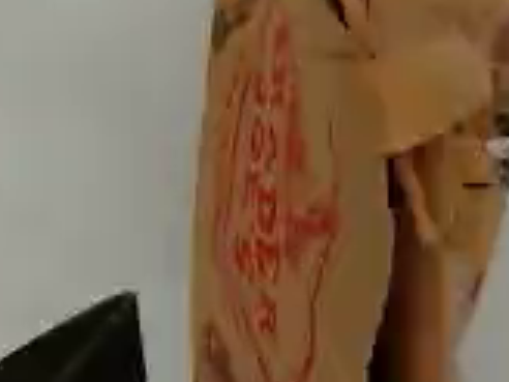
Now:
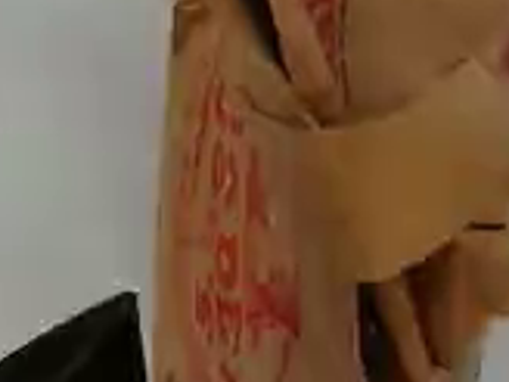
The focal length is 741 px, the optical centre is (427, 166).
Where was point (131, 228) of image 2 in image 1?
[170, 203]
